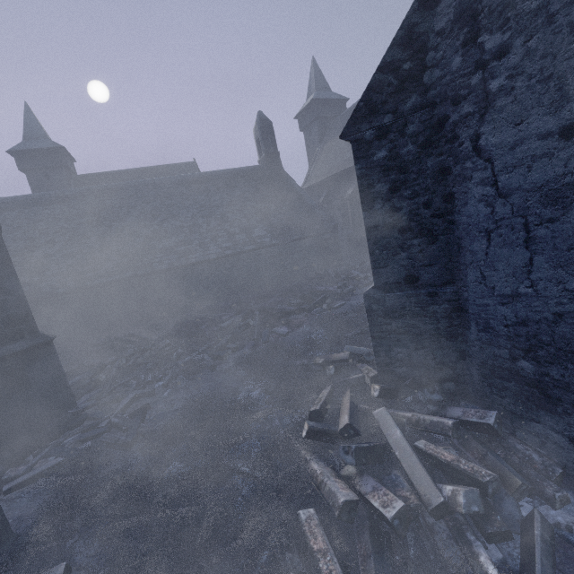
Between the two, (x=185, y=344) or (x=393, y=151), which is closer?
(x=393, y=151)

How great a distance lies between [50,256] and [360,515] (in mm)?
18679

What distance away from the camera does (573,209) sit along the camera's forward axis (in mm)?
2805

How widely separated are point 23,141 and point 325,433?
37.3 metres

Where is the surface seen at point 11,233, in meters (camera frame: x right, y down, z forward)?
(-15.65, -3.03, 16.28)

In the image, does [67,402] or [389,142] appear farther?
[67,402]

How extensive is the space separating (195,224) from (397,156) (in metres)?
16.1

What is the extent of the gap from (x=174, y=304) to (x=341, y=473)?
1452 cm

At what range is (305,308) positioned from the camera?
11.8 meters

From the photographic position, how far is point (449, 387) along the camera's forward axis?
4.65 metres

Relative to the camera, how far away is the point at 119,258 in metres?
15.8

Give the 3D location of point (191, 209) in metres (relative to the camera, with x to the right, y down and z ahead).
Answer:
(-6.39, -5.19, 19.19)

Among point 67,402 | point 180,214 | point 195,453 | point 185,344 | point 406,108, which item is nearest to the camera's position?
point 406,108

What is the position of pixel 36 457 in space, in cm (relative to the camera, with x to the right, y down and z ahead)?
(-501, 342, 574)

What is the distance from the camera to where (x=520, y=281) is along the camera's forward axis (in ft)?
11.2

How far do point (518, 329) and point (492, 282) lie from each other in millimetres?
638

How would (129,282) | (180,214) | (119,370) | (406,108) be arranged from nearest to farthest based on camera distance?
1. (406,108)
2. (119,370)
3. (129,282)
4. (180,214)

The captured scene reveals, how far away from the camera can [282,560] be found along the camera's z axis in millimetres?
2975

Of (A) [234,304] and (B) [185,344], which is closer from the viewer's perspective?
(B) [185,344]

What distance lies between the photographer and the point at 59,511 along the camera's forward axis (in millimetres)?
4062

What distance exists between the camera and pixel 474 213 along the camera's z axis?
12.1 feet

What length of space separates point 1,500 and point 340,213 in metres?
24.9

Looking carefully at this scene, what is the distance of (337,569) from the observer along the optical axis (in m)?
2.68
